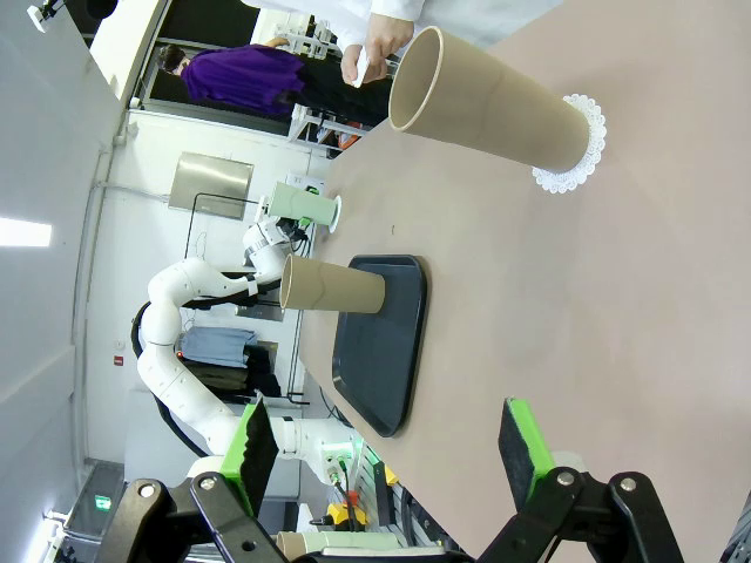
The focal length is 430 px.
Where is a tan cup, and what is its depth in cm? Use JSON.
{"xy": [454, 94], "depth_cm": 26.4}
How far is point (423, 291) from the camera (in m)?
0.555
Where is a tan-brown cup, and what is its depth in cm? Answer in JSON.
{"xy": [322, 286], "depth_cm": 63.7}
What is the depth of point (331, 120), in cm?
313.5
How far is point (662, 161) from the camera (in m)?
0.251
